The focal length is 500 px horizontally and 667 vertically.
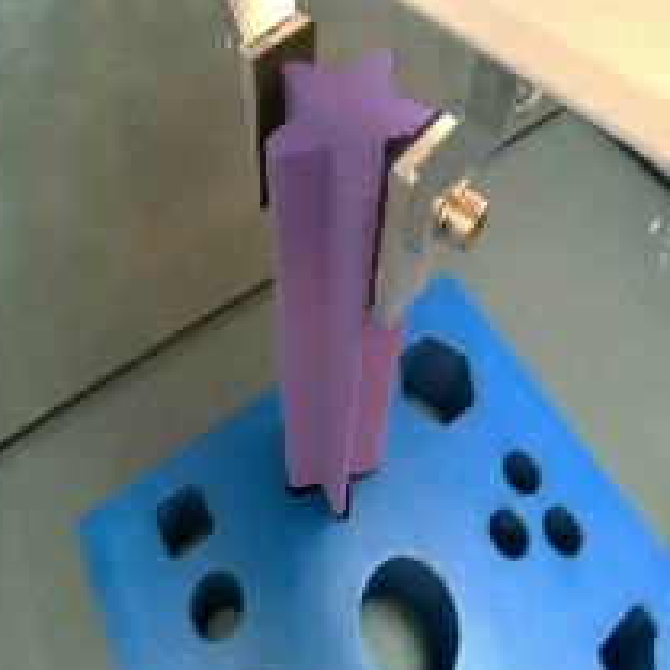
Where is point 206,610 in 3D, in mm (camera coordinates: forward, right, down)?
(233, -61, 98)

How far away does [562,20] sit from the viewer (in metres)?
0.07

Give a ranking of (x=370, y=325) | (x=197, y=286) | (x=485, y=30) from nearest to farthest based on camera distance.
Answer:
1. (x=485, y=30)
2. (x=370, y=325)
3. (x=197, y=286)

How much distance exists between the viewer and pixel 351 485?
243 millimetres

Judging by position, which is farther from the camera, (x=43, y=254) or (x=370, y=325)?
(x=43, y=254)

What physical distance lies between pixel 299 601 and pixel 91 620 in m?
0.12

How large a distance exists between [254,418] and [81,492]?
4.40 inches

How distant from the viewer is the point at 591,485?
254mm

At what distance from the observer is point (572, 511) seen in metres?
0.25

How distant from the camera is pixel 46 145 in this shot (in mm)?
274

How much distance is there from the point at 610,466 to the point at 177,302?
0.928ft

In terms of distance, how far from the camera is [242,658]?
203mm

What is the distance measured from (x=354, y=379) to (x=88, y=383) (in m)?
0.21

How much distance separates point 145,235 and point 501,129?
0.856 ft

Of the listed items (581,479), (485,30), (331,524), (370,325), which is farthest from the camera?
(581,479)

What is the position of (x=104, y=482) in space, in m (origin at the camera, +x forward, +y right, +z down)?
(0.281, -0.133, 0.064)

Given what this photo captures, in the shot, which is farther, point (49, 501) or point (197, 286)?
point (197, 286)

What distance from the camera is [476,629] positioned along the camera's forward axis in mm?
218

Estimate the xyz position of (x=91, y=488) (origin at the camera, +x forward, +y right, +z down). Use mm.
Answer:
(278, -140, 66)

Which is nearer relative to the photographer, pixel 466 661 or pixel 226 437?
pixel 466 661

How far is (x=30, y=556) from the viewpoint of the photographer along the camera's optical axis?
0.26 meters

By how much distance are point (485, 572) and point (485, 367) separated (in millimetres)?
86

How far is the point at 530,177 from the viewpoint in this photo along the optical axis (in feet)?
1.44
